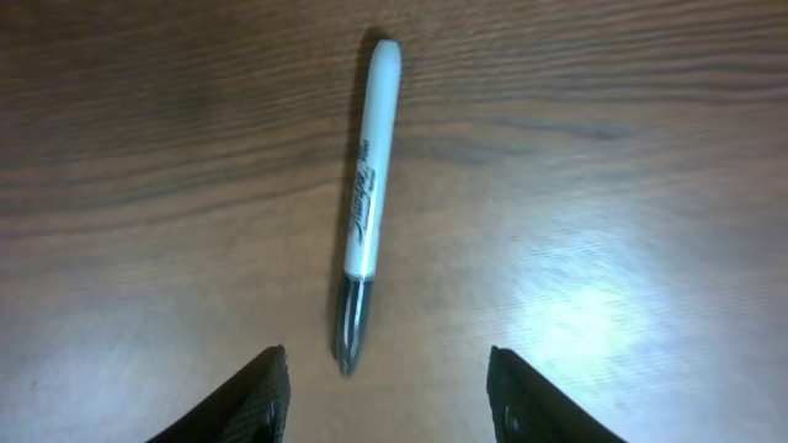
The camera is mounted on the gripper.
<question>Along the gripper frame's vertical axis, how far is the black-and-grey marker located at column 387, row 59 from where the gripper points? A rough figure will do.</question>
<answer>Up 6 cm.</answer>
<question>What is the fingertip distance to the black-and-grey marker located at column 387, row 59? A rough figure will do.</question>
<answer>About 10 cm.</answer>
